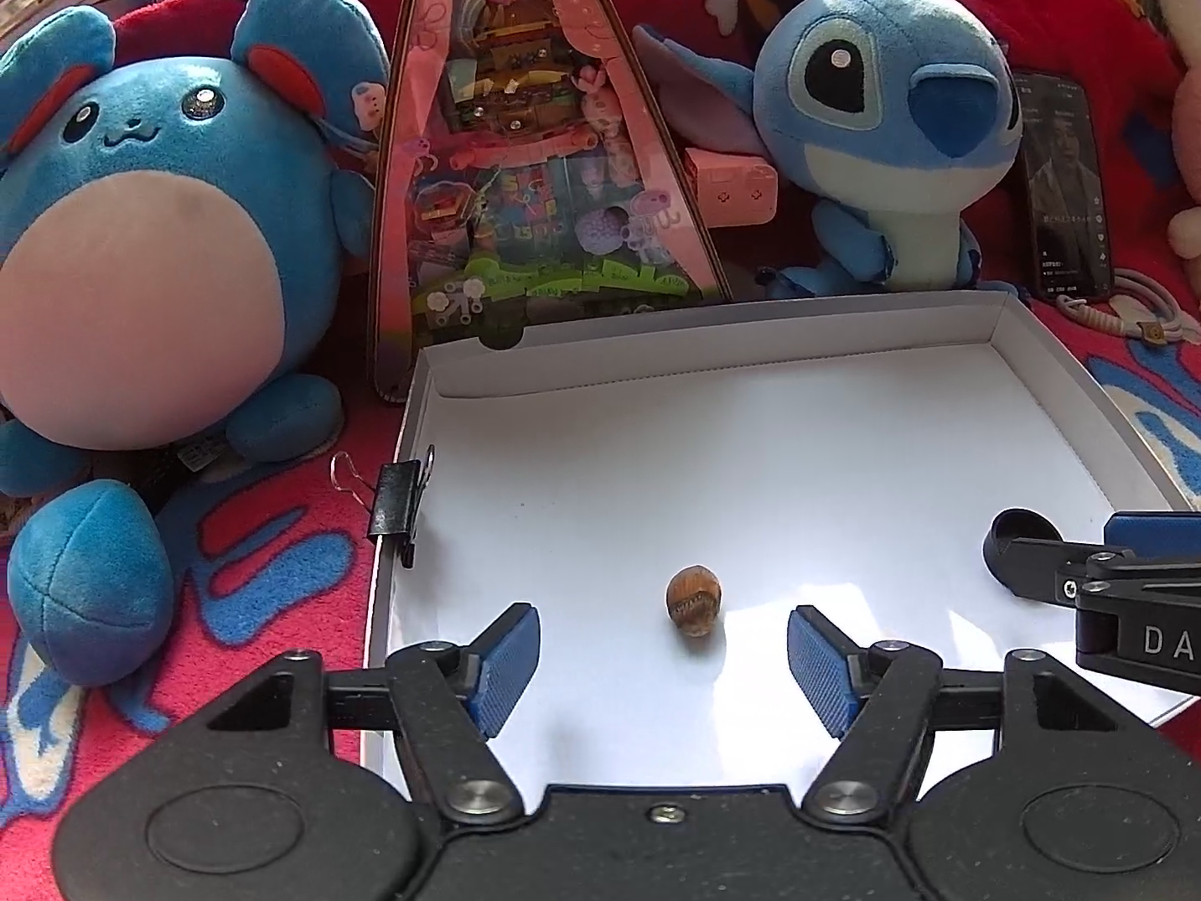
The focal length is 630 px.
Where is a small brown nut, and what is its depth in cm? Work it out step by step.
Location: (696, 592)
Edges: (693, 566), (693, 637)
Span in the image = 637 − 566 = 71 px
Real span ≈ 2.3 cm
Depth = focal length × real span ÷ span in the image = 630 × 2.3 ÷ 71 = 20.4 cm
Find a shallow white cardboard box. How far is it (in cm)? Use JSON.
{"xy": [826, 453], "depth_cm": 25.5}
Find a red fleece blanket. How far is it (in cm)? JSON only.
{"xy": [267, 551], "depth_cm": 21.9}
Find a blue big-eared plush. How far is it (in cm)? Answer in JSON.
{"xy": [877, 96], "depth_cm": 21.9}
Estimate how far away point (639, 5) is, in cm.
26.5
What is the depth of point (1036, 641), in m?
0.192
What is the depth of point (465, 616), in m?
0.200
